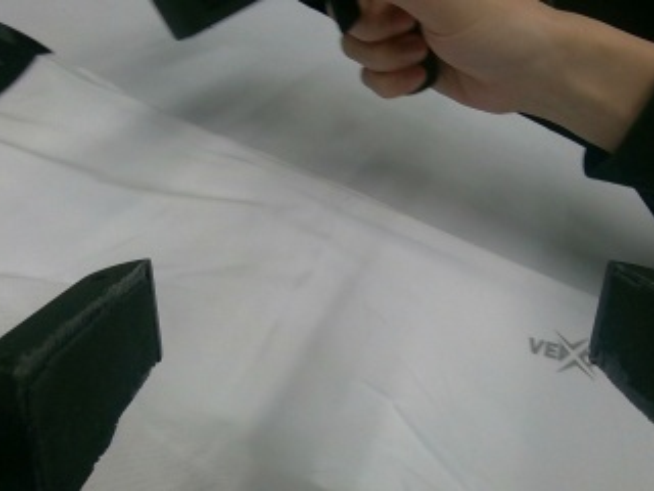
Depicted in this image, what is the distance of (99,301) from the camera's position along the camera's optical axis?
0.070 meters

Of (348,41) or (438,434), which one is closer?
(438,434)

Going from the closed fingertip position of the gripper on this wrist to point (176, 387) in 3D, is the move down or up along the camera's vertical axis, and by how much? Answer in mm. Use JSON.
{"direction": "down", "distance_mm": 46}

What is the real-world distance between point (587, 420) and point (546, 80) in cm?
16.5

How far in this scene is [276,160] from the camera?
26.3 centimetres

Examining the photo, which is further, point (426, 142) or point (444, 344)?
point (426, 142)

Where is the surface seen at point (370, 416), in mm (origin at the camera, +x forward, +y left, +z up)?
(180, -18, -70)

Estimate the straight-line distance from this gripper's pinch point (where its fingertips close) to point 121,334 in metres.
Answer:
0.061

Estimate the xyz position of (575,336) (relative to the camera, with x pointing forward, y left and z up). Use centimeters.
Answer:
(23.9, -13.6, -5.0)

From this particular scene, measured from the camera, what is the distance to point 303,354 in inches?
7.45

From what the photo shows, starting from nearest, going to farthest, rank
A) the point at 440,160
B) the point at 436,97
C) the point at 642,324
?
the point at 642,324 → the point at 440,160 → the point at 436,97

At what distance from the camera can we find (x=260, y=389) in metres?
0.175

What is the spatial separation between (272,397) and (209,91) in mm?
204

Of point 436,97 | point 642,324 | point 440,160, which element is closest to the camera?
point 642,324

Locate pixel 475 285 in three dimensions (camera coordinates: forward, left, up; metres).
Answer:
(0.242, -0.081, -0.022)

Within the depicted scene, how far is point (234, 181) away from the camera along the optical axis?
24.3cm

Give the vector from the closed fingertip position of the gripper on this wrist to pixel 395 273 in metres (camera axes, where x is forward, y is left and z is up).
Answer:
(0.119, -0.024, -0.007)

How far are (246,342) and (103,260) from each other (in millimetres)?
71

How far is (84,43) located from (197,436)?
10.31 inches

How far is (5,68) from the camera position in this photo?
0.222 meters

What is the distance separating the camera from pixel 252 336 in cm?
18.8

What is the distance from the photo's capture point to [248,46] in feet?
1.104

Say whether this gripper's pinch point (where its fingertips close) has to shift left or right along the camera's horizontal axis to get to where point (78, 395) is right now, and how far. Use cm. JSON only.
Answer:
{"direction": "left", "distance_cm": 4.7}

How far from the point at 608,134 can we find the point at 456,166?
10.0cm

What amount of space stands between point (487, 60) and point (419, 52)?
0.032 metres

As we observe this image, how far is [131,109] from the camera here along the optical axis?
0.258 meters

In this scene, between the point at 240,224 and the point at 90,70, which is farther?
the point at 90,70
